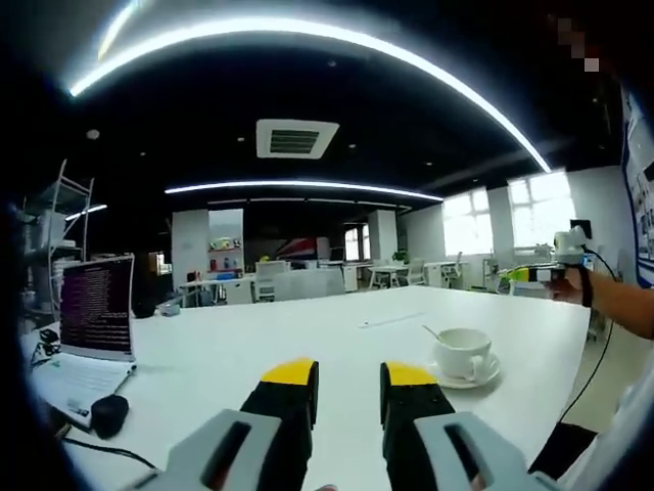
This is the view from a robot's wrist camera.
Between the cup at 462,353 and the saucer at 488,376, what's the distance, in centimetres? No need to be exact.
Best guess: 7 cm.

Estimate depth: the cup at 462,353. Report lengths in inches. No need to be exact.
About 10 in.

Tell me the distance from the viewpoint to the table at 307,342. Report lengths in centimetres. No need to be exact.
About 53 cm.

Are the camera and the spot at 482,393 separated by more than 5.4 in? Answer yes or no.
Yes

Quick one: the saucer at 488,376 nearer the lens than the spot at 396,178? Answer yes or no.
Yes

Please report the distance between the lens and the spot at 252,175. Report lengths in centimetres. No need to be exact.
Roughly 334 cm.

